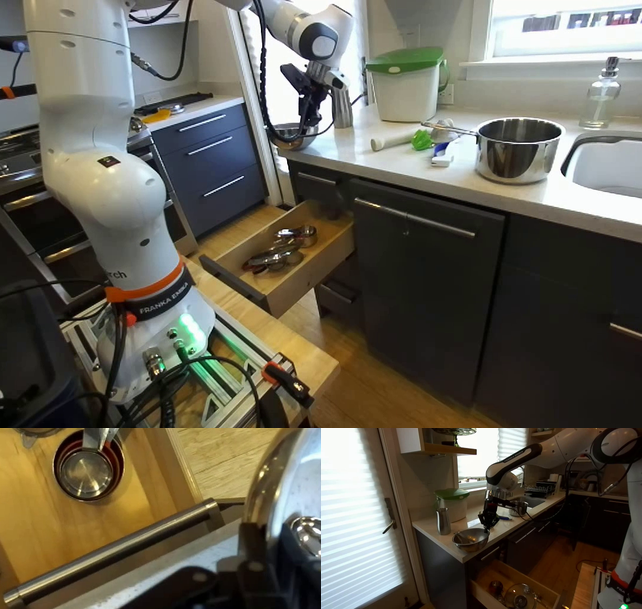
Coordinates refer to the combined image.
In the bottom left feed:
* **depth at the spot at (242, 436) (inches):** 48.6
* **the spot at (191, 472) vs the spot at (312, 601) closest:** spot at (312, 601)
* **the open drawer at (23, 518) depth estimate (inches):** 19.8
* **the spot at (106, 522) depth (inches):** 20.8
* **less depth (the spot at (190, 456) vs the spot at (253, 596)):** spot at (253, 596)
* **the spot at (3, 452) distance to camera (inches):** 19.4
